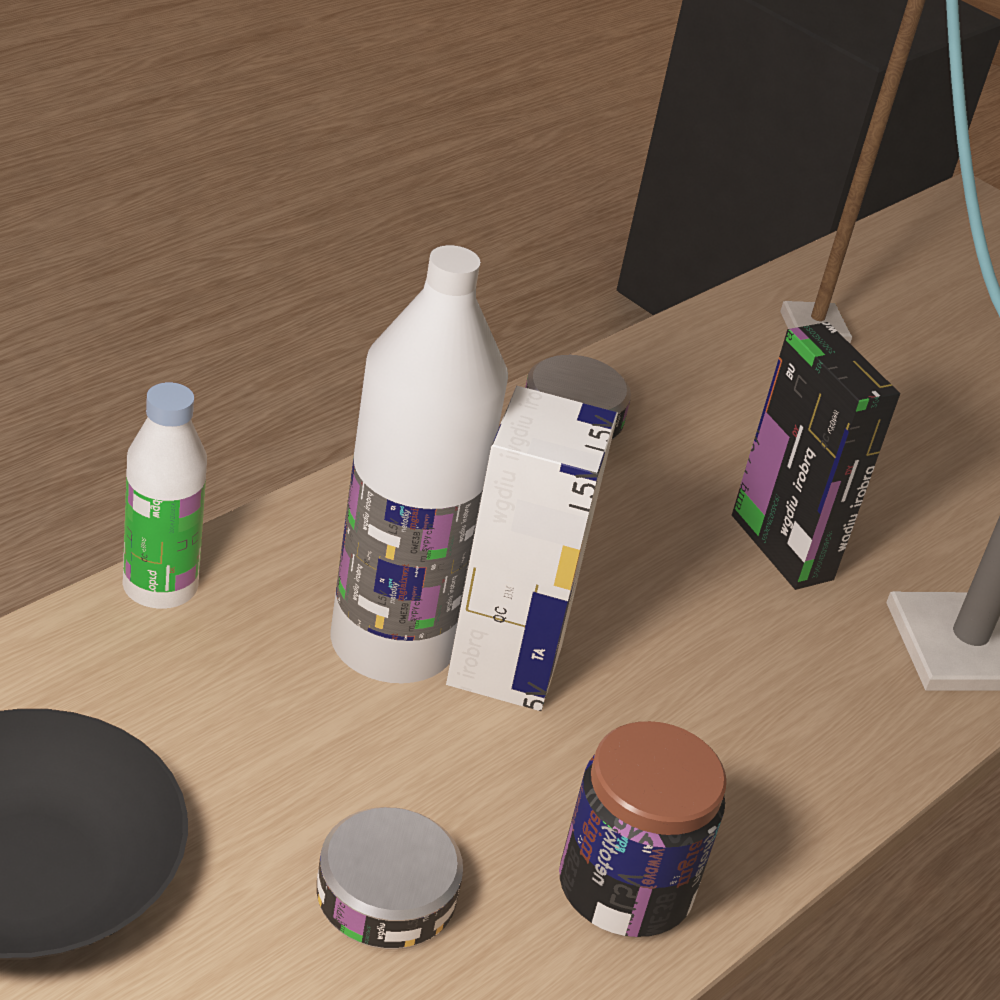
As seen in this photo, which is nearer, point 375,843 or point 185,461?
point 375,843

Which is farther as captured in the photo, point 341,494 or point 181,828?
point 341,494

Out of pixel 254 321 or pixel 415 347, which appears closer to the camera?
pixel 415 347

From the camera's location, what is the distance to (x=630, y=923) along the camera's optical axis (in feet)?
3.697

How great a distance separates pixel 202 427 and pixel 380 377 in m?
1.505

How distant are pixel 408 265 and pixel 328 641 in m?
1.770

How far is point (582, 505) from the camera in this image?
1163 mm

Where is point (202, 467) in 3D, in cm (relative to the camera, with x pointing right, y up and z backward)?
(-19.5, 2.1, -124.1)

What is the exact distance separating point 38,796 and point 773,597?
0.559 meters

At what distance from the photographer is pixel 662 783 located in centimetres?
109.4

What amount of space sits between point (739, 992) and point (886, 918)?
0.710ft

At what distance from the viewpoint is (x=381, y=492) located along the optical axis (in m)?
1.181

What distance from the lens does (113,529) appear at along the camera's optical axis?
7.935 feet

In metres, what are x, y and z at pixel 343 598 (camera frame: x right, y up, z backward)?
(-0.104, -0.066, -1.259)

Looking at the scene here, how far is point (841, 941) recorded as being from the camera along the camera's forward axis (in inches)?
81.96

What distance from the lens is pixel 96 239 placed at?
9.598 ft

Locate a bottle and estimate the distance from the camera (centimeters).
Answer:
(164,502), 123.8 centimeters

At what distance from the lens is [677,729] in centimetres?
113.0
